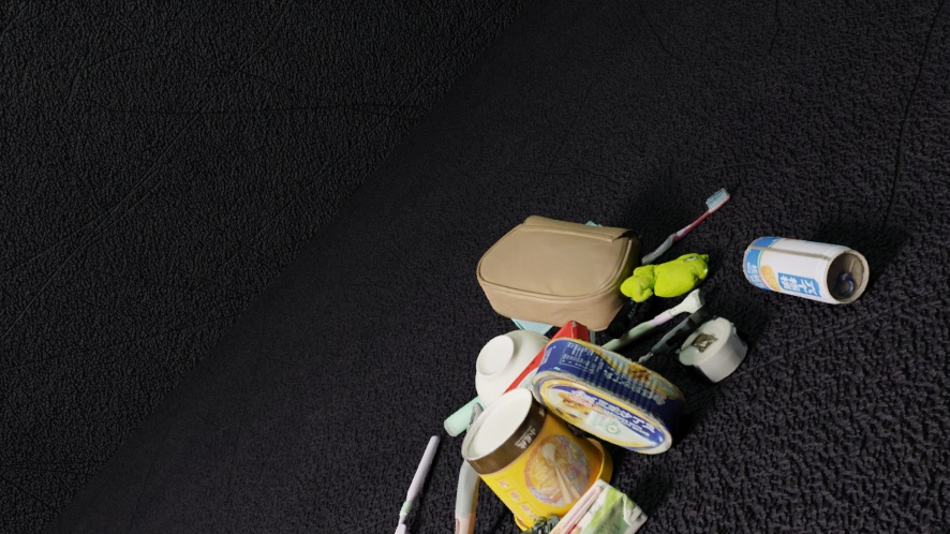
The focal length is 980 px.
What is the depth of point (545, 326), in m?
1.319
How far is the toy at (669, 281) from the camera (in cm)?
113.9
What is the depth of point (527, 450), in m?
0.926
